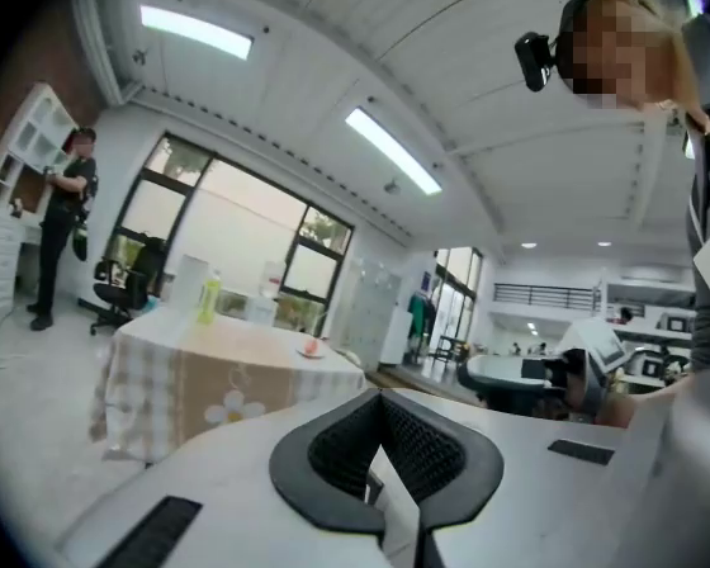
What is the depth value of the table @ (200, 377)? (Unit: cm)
39.5
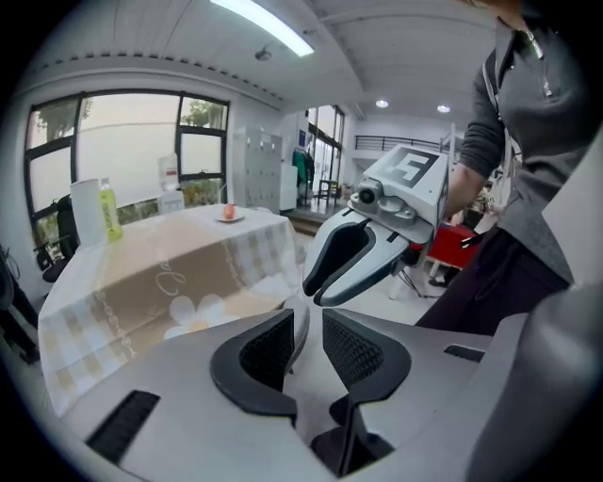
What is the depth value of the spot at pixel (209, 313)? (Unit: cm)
29.2
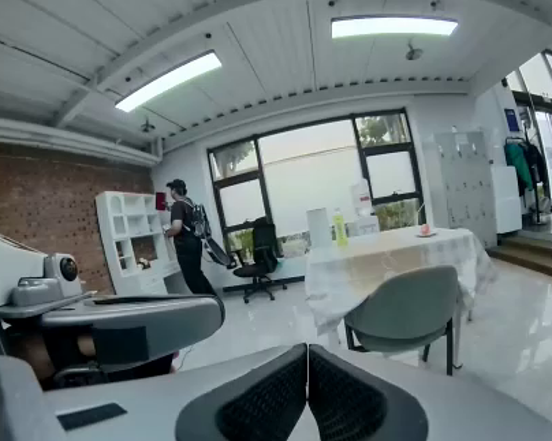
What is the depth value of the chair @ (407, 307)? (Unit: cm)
52.2
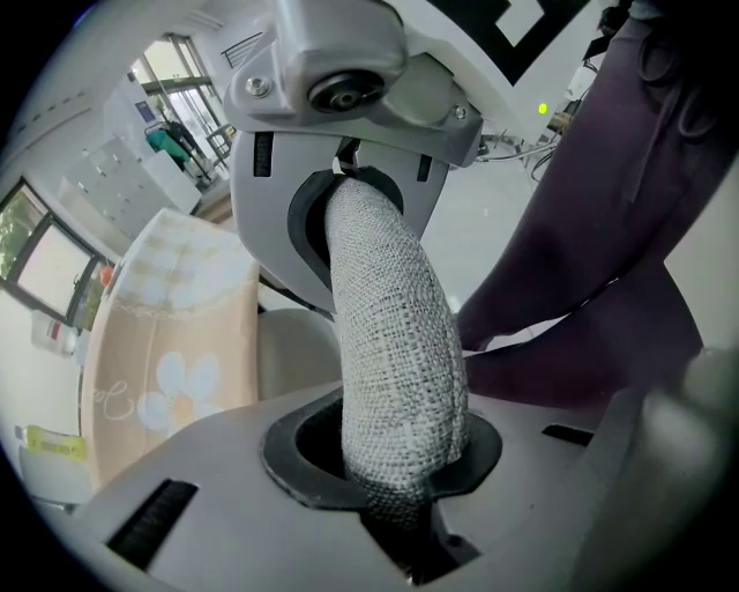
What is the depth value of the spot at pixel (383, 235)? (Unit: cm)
6.2
